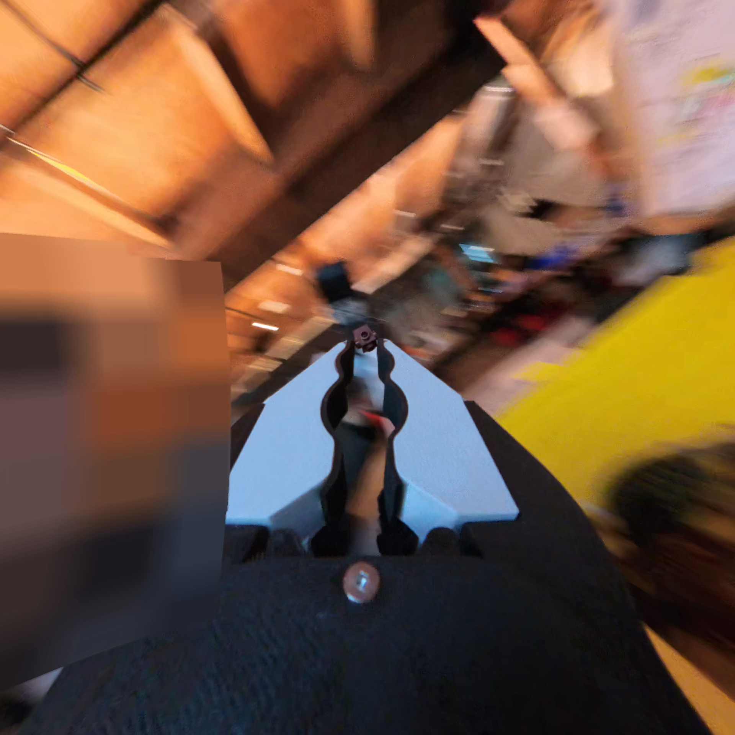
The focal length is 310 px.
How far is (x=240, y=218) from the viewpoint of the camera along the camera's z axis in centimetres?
301.0

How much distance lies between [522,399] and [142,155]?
3.338 metres

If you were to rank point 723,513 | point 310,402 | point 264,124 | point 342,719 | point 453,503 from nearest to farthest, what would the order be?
point 342,719, point 453,503, point 310,402, point 723,513, point 264,124

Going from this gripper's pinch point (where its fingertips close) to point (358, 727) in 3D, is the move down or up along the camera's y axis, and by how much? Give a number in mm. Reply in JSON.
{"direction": "down", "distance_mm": 57}

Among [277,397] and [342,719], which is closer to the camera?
[342,719]

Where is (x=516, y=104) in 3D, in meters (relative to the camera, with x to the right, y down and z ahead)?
(1.938, -3.424, 4.017)

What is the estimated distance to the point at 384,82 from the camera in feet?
9.443

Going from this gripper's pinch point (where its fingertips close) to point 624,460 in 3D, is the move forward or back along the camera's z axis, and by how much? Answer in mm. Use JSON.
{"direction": "forward", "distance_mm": 96}

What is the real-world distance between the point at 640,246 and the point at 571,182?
2868 mm

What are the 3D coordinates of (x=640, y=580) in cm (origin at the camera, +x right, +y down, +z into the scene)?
(14.7, 11.5, 16.6)

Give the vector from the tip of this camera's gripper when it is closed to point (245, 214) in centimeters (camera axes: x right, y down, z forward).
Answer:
(-118.9, -147.7, 285.8)

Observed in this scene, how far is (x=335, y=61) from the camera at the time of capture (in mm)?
2812

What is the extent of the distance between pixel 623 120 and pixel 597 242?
6.942 ft

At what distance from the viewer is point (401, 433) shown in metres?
0.083

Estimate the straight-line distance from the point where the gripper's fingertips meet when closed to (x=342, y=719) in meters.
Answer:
0.128

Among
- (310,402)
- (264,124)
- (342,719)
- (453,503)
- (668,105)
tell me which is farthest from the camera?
(264,124)

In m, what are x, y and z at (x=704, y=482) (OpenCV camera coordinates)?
(0.211, 0.072, 0.193)

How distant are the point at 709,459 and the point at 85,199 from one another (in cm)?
318.9

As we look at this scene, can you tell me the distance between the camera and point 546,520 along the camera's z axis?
0.206ft

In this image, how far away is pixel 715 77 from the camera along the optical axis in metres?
0.240

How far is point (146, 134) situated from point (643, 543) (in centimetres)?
336.7

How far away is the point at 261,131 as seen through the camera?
2893mm

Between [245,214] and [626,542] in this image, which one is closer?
[626,542]

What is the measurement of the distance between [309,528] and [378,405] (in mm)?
305

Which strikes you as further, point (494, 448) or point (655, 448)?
point (655, 448)

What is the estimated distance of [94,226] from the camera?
2656 mm

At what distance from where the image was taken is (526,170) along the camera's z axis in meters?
4.826
